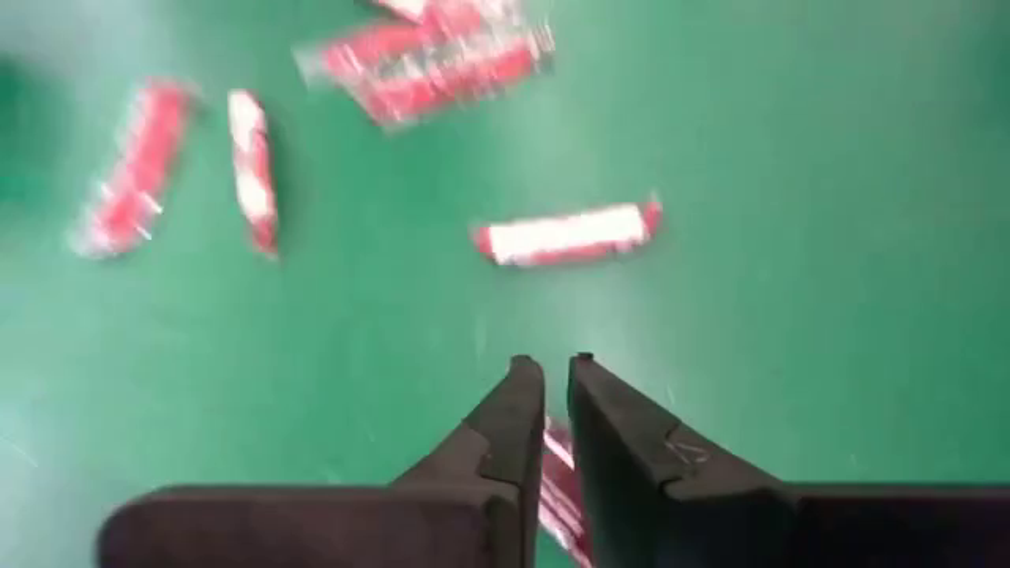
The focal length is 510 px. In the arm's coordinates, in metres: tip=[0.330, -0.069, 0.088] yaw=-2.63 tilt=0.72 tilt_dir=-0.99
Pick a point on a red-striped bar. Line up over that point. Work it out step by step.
Red-striped bar: pixel (559, 489)
Spot straight below the gripper: (551, 425)
Error right in the picture ≈ 0.002 m
Error up in the picture ≈ -0.024 m
Picture right, in the arm's axes = (cos(yaw), sin(yaw)) = (cos(-2.63), sin(-2.63)) = (-0.872, -0.490)
Picture up, in the arm's axes = (-sin(yaw), cos(yaw)) = (0.490, -0.872)
Move = error right · picture right + error up · picture up = 0.002 · (-0.872, -0.490) + (-0.024) · (0.490, -0.872) = (-0.014, 0.020) m
New position = tip + move = (0.330, -0.069) + (-0.014, 0.020) = (0.316, -0.049) m
Distance to move = √((-0.014)² + 0.020²) = 0.024 m
Lined up before the move (within 0.02 m)? 0.024 ≥ 0.02, so no
